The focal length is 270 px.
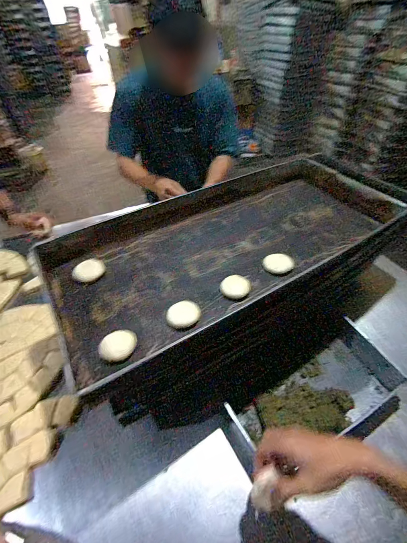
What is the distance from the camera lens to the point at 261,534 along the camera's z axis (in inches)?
18.65

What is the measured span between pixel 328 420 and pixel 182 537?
0.331 metres

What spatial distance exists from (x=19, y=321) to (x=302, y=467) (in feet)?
2.421

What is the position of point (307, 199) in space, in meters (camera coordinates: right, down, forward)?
(0.304, -0.213, 0.783)

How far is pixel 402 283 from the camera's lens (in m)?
0.828

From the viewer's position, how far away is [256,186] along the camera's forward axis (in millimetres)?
801

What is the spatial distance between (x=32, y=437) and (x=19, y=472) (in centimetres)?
5.6

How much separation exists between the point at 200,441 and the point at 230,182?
0.661 metres

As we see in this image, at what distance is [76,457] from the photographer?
21.55 inches

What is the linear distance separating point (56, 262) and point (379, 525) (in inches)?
30.05

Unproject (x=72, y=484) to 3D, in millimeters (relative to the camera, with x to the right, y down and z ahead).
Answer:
(-239, 387, 524)

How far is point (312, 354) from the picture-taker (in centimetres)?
68.1

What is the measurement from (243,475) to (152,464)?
0.560 feet

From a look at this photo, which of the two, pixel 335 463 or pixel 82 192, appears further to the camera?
pixel 82 192

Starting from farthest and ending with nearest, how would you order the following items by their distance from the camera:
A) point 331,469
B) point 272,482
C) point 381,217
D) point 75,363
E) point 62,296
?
point 381,217 > point 62,296 > point 75,363 > point 272,482 > point 331,469

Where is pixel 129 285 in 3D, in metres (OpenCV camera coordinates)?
(-0.156, 0.028, 0.582)

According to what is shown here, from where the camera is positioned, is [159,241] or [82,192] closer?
[159,241]

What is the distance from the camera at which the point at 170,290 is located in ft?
1.892

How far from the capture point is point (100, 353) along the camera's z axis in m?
0.466

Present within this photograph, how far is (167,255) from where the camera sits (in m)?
0.638

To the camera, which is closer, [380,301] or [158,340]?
[158,340]

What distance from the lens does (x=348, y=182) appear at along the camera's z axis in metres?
0.746

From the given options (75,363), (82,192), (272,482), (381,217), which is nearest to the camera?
(272,482)
